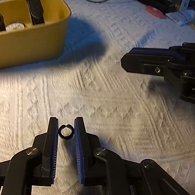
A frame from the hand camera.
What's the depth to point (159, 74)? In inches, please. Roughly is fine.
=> 5 inches
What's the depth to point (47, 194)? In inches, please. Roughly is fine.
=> 4 inches
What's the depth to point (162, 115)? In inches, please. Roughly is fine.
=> 6 inches
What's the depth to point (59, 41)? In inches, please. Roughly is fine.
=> 7 inches
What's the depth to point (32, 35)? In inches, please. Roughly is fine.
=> 6 inches
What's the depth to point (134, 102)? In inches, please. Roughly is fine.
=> 7 inches
